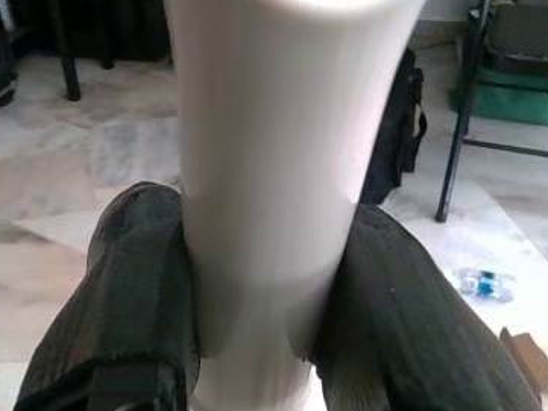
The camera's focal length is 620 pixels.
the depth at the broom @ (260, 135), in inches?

Maybe 2.4 inches.

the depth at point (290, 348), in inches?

Maybe 3.4 inches.

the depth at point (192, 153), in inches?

Maybe 2.7 inches.

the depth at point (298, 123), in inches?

Maybe 2.4 inches.

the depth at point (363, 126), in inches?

Maybe 2.6 inches.

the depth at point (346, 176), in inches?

Maybe 2.7 inches.

